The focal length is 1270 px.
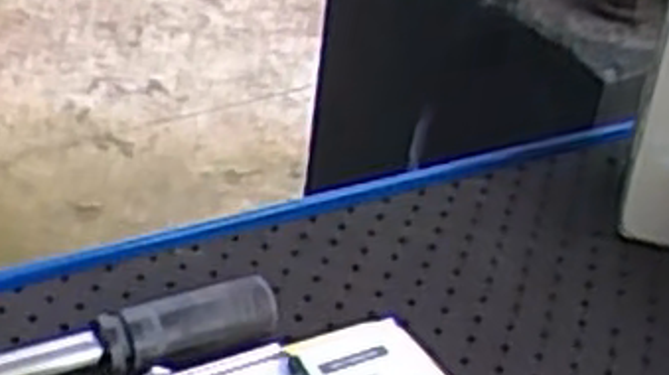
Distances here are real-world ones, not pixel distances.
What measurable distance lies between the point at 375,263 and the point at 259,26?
196.8 cm

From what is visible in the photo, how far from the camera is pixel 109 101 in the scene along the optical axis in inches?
91.03

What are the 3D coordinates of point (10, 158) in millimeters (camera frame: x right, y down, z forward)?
(-536, -47, 2083)

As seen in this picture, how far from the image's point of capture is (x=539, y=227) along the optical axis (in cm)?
65.9

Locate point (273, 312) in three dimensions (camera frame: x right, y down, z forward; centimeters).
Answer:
(-2.7, 5.5, 55.6)

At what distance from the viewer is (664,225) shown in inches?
25.59

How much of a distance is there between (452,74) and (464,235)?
27.3 centimetres

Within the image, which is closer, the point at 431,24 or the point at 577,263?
the point at 577,263

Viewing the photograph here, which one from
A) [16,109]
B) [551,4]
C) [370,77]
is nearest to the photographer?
[551,4]

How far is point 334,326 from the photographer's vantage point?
1.882 feet

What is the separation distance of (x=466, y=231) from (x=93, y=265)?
188 mm

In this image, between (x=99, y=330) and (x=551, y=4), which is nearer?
(x=99, y=330)

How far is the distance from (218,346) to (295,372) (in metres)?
0.03

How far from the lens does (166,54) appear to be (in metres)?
2.49

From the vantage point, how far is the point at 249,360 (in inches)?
21.16

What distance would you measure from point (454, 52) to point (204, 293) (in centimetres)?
38.5

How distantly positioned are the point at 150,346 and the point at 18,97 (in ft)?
6.22

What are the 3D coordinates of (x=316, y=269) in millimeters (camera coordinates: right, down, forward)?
(-9, 39, 606)

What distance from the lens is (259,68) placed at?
2.45m

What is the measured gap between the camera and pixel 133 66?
2.43 m

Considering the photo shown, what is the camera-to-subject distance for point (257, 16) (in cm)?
257.1

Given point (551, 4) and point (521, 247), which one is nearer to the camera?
point (521, 247)

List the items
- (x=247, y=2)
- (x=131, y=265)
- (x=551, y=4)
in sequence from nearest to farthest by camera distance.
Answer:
(x=131, y=265) < (x=551, y=4) < (x=247, y=2)
